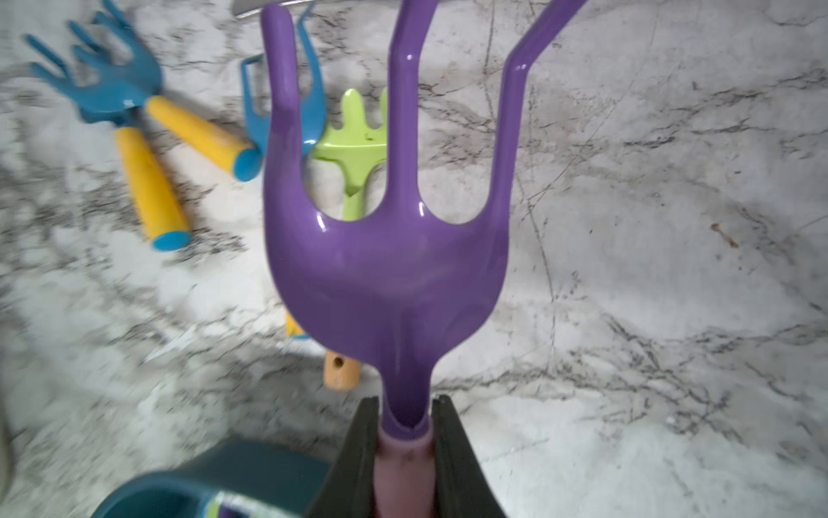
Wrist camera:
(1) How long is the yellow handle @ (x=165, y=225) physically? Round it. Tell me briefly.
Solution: At its longest, the yellow handle @ (x=165, y=225) measures roughly 10 centimetres.
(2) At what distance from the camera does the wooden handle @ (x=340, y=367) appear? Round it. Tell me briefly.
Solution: From the viewpoint of this photo, the wooden handle @ (x=340, y=367) is 18 centimetres away.
